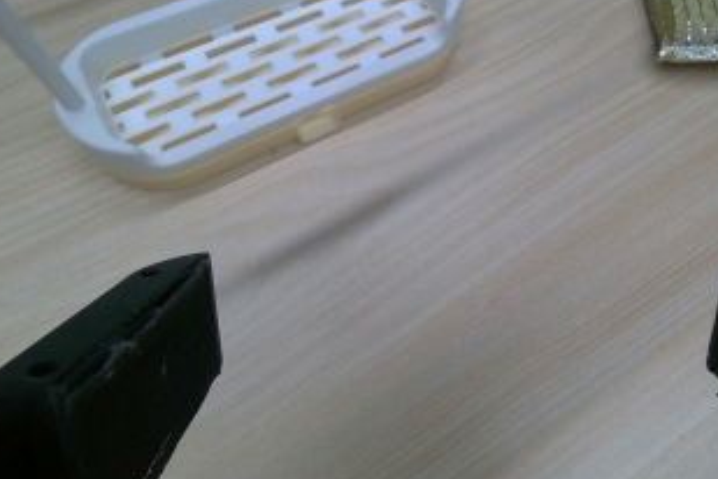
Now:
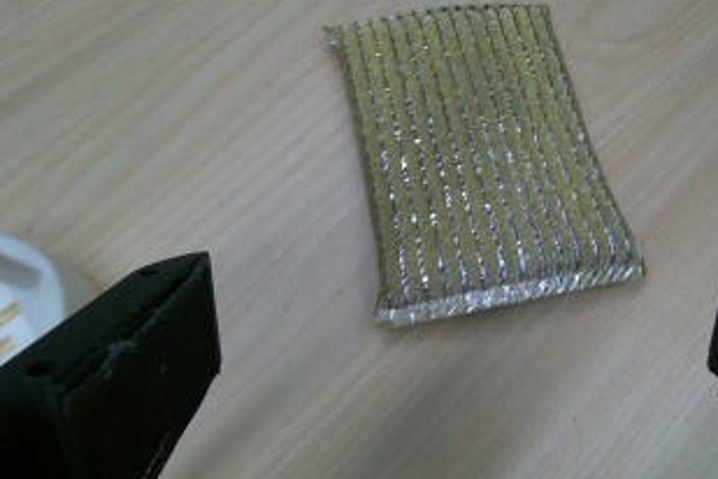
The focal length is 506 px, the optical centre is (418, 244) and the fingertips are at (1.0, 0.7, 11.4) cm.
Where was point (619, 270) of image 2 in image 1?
out of view
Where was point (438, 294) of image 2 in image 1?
[707, 41]
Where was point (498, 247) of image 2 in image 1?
out of view
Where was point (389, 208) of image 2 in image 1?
out of view
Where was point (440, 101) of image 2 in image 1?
out of view
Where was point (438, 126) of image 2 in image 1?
out of view
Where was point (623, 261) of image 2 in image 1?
out of view
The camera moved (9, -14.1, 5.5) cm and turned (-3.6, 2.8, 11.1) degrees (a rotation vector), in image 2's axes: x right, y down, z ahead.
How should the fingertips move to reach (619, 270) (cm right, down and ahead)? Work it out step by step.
Same point in image 1: out of view, so can't triangulate
Depth by eye ≈ 17.2 cm
Right of the camera = (x - centre x) · depth / focal length = (619 - 418) · 17.2 / 506 = 6.8 cm
Down from the camera = (y - centre y) · depth / focal length = (270 - 244) · 17.2 / 506 = 0.9 cm
From the fingertips = (right, down, depth) - fingertips = (6.8, 0.9, 17.2) - (1.0, 0.7, 11.4) = (5.8, 0.2, 5.8) cm
Between the fingers? no
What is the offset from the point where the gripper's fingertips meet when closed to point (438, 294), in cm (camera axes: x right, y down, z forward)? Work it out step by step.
Same point in image 1: (707, 41)
Lens distortion: small
Corrected for the turn = (707, 41) rotated by (3.6, -2.8, -11.1) degrees = (636, -42)
Parallax in y = -42 - 294 = -336 px
Pixels from centre = -42 - 244 = -286 px
Depth = (focal length · move down - pixels from centre · move ahead) / parallax = (506 · (-14.1) - (-286) · 5.5) / (-336) = (-7134.6 - (-1573)) / (-336) = -5561.6 / (-336) = 16.6 cm
Right of the camera = (x - centre x) · depth / focal length = (438 - 418) · 16.6 / 506 = 0.7 cm
Down from the camera = (y - centre y) · depth / focal length = (294 - 244) · 16.6 / 506 = 1.6 cm
From the fingertips = (right, down, depth) - fingertips = (0.7, 1.6, 16.6) - (1.0, 0.7, 11.4) = (-0.3, 0.9, 5.2) cm
Between the fingers? no
